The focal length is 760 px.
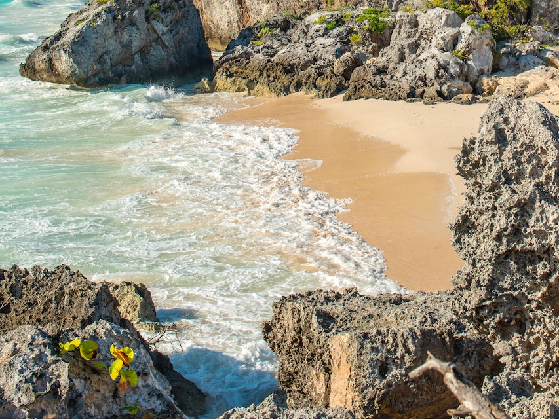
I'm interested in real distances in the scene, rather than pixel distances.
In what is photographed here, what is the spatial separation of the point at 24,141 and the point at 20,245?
5547mm

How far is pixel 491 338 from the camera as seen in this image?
10.6 feet

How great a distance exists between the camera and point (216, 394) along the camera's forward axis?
4.81m

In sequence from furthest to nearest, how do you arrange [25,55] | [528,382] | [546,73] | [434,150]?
1. [25,55]
2. [546,73]
3. [434,150]
4. [528,382]

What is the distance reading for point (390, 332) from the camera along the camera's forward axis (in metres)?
3.31

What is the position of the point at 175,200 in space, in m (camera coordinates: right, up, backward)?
(-1.21, 0.11, -9.48)

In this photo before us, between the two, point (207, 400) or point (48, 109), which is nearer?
point (207, 400)

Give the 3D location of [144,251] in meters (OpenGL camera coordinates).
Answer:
(-1.28, -0.41, -7.77)

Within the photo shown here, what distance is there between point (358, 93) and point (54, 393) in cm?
1248

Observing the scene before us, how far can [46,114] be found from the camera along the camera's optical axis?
15818 mm

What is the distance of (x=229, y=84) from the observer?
1797 cm

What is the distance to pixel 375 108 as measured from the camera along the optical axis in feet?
46.6

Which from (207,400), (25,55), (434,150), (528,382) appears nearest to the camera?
(528,382)

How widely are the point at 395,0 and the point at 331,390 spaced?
16884mm

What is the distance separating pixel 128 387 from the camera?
3651 mm

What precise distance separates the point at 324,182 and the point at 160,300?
3.99m

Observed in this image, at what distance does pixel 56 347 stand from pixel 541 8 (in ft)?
52.8

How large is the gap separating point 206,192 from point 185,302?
345cm

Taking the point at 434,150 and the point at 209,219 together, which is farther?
the point at 434,150

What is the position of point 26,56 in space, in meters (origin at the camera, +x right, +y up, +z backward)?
(-7.17, 4.43, -23.70)

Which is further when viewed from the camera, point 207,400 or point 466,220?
point 207,400

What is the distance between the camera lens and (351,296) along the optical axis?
4.16 m

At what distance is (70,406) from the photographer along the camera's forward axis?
349 cm
